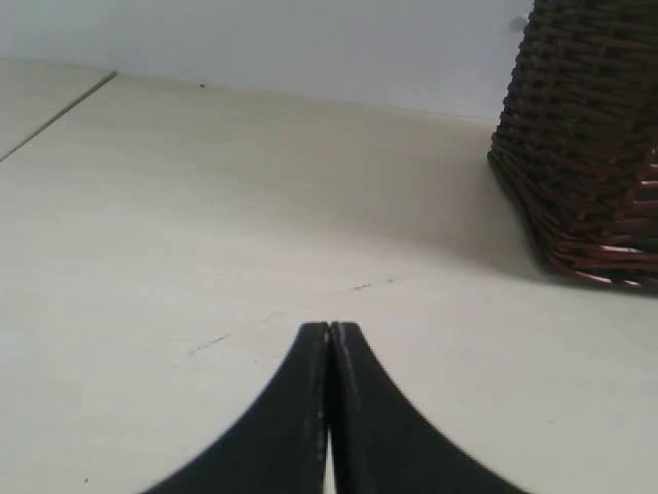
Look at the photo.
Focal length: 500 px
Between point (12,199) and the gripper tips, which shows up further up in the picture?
point (12,199)
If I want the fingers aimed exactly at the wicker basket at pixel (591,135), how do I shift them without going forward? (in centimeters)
right: 19.2 centimetres and up: 0.1 centimetres
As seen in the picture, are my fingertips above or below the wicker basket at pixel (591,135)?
below
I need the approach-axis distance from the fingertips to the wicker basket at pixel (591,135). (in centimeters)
27.3 centimetres
